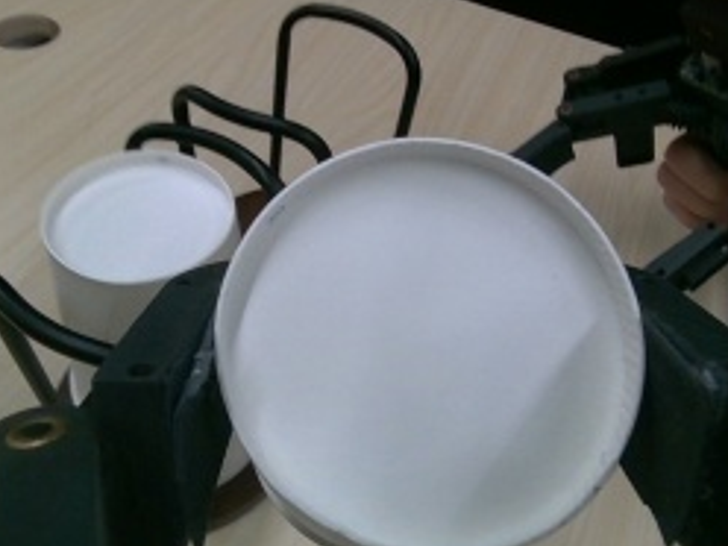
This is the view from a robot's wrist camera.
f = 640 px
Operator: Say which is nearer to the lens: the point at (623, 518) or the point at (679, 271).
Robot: The point at (679, 271) is the nearer one.
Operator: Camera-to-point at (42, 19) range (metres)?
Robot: The point at (42, 19) sits about 0.47 meters away.
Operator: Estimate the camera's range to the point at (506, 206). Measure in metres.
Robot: Close to 0.08 meters.
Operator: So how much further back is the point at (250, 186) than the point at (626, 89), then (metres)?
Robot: 0.09 meters.
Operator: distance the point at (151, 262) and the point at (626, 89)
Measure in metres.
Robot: 0.23 meters or so.
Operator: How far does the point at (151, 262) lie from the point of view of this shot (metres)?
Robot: Looks like 0.17 meters.
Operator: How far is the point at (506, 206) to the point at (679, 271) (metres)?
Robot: Roughly 0.19 meters.
